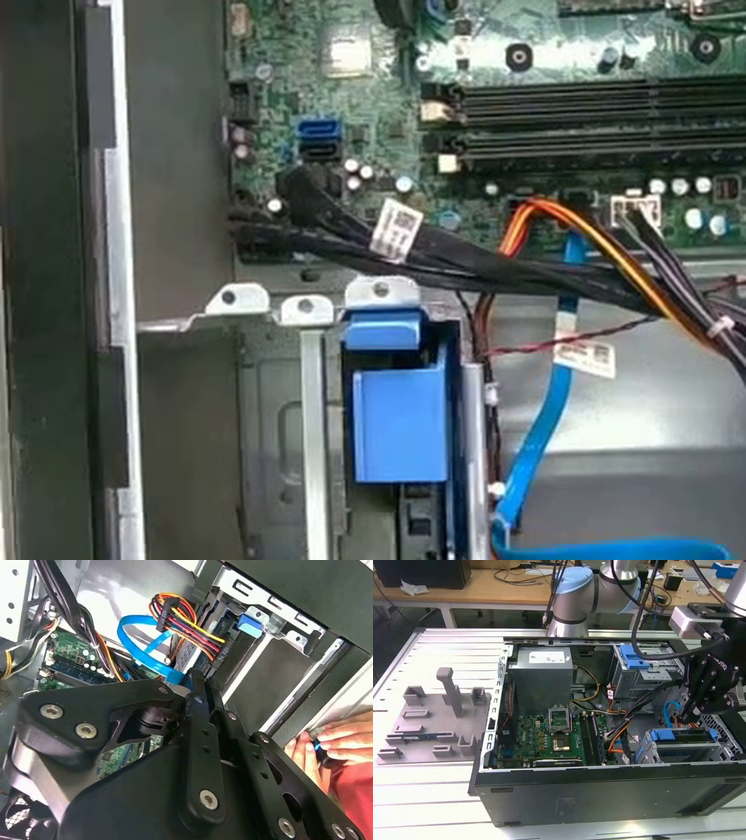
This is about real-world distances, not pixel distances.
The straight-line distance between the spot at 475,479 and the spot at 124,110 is 4.7 inches.
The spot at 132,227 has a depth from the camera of 7.2 inches.
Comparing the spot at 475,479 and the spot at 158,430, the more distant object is the spot at 158,430.
